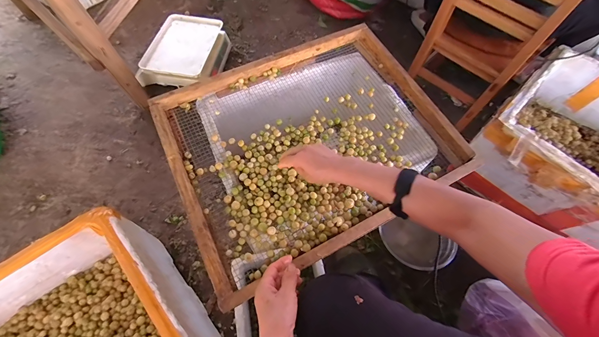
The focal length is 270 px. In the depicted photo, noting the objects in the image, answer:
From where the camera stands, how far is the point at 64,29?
73.8 centimetres

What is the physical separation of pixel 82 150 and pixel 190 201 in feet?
2.196

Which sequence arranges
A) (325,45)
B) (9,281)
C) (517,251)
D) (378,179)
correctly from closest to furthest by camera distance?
(517,251) < (378,179) < (9,281) < (325,45)

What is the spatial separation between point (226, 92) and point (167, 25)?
653 mm

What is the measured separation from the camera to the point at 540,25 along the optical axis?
64.9cm

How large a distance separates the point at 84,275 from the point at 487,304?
0.876 metres

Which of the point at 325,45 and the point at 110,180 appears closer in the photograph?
the point at 325,45

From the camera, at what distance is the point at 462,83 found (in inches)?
43.75

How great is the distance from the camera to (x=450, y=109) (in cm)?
110.5

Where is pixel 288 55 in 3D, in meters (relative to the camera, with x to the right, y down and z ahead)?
(-0.027, -0.279, 0.666)

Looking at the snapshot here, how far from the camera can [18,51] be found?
1.066 metres

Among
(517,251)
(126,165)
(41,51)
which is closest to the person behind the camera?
(517,251)

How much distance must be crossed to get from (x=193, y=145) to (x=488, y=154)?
2.564ft

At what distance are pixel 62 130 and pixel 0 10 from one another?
2.523 feet

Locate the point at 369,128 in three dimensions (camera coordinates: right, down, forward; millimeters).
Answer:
(162, -91, 621)

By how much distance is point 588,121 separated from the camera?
860mm

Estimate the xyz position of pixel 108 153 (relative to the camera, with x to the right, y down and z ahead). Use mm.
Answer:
(-644, -49, 904)

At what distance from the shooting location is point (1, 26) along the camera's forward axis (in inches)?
44.17

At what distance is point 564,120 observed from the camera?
84.8 cm

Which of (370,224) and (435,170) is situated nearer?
(370,224)

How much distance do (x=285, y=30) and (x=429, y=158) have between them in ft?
3.149

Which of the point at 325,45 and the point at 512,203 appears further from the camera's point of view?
the point at 512,203

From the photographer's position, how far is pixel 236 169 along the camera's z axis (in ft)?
1.844
